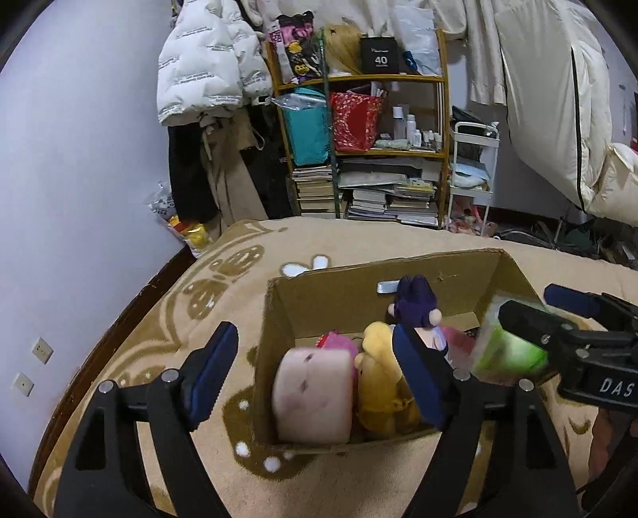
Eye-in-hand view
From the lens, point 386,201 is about 108.0 cm away.
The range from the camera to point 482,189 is 82.9 cm.
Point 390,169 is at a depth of 100.6 cm.
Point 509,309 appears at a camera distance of 10.8 cm.
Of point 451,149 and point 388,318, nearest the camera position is point 388,318.
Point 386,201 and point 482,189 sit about 45.0 cm from each other.
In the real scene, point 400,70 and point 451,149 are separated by 38.3 cm, point to point.
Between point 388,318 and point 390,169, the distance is 91.5 cm.
